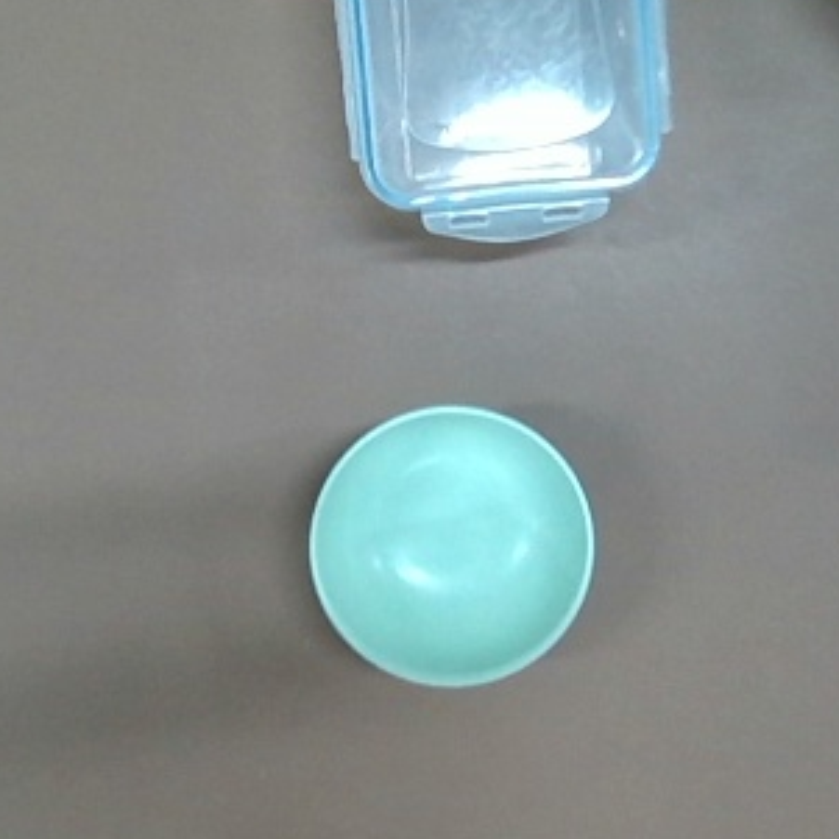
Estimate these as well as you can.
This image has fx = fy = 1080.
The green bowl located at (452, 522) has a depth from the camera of 556 millimetres.
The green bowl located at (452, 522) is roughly 139 millimetres across.
